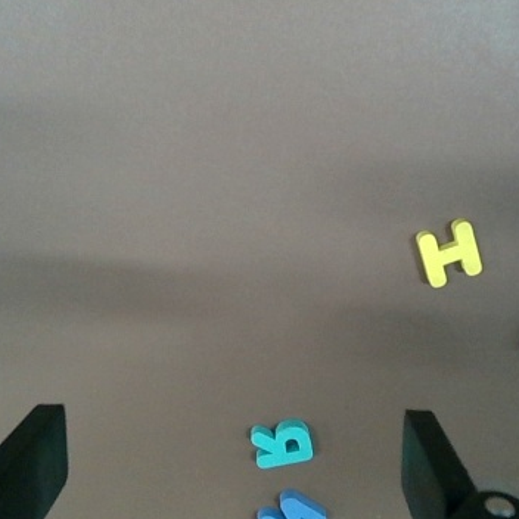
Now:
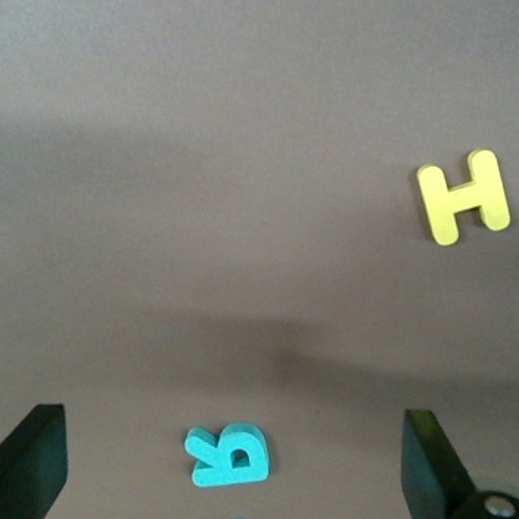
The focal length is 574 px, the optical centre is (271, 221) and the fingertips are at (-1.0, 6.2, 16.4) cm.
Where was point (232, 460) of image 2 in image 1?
[286, 447]
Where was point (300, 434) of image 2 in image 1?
[335, 424]
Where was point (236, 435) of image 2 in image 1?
[289, 429]
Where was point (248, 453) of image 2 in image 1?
[298, 441]
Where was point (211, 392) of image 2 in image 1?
[268, 398]
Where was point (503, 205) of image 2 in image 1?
[477, 258]
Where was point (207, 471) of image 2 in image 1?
[267, 456]
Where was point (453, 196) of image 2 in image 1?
[442, 254]
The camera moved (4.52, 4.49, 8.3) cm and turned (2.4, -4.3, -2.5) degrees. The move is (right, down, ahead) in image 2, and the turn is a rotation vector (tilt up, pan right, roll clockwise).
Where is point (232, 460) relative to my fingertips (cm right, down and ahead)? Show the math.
Match in image 1: (286, 447)
Lens distortion: small
Without the rotation = (286, 447) rotated by (-2.4, 4.3, 2.5) degrees = (319, 478)
Shift in x = 319 - 232 = 87 px
Pixels from centre = 319 - 271 = 48 px
Depth = (focal length * move right - pixels from centre * move ahead) / shift = (574 * 4.52 - 48 * 8.3) / 87 = (2594.48 - 398.4) / 87 = 2196.08 / 87 = 25.2 cm
Right of the camera = (x - centre x) * depth / focal length = (232 - 271) * 25.2 / 574 = -1.7 cm
Down from the camera = (y - centre y) * depth / focal length = (460 - 221) * 25.2 / 574 = 10.5 cm
Offset = (right, down, depth) - fingertips = (-1.7, 10.5, 25.2) - (-1.0, 6.2, 16.4) = (-0.7, 4.3, 8.8) cm
Between the fingers? no
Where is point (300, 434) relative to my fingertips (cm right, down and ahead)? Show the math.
Match in image 1: (335, 424)
Lens distortion: small
Without the rotation = (335, 424) rotated by (-2.4, 4.3, 2.5) degrees = (371, 457)
Shift in x = 371 - 300 = 71 px
Pixels from centre = 371 - 271 = 100 px
Depth = (focal length * move right - pixels from centre * move ahead) / shift = (574 * 4.52 - 100 * 8.3) / 71 = (2594.48 - 830) / 71 = 1764.48 / 71 = 24.9 cm
Right of the camera = (x - centre x) * depth / focal length = (300 - 271) * 24.9 / 574 = 1.3 cm
Down from the camera = (y - centre y) * depth / focal length = (434 - 221) * 24.9 / 574 = 9.2 cm
Offset = (right, down, depth) - fingertips = (1.3, 9.2, 24.9) - (-1.0, 6.2, 16.4) = (2.3, 3.0, 8.5) cm
Between the fingers? no
